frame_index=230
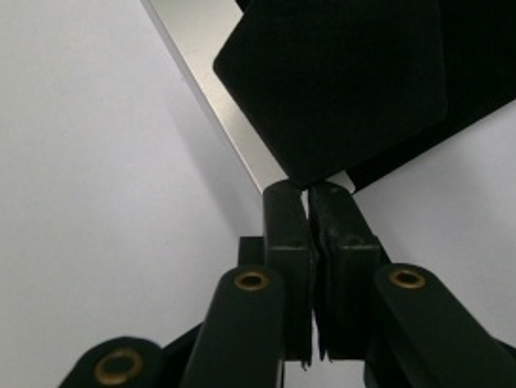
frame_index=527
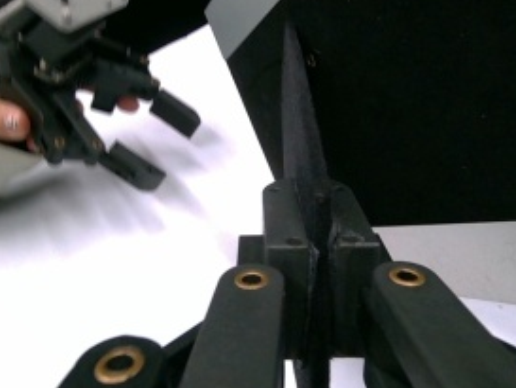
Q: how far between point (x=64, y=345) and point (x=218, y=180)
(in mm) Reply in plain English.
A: Estimated: 149mm.
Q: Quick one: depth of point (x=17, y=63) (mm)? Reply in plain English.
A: Its depth is about 253mm.
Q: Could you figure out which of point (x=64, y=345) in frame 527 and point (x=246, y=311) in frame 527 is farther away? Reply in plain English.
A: Point (x=64, y=345) in frame 527 is further away.
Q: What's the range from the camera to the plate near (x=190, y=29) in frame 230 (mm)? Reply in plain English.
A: It's roughly 160mm from the lens.
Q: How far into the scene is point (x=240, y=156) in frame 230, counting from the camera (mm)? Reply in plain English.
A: Depth: 149mm.
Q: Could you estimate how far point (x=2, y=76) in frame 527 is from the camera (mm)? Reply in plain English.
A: Depth: 253mm.
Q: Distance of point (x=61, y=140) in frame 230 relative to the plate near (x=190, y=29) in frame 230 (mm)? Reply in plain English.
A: Approximately 66mm.
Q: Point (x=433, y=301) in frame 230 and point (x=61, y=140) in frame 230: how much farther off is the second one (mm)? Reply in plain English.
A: Around 94mm deeper.
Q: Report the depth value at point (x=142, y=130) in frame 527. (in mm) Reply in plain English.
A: Point (x=142, y=130) in frame 527 sits about 399mm away.
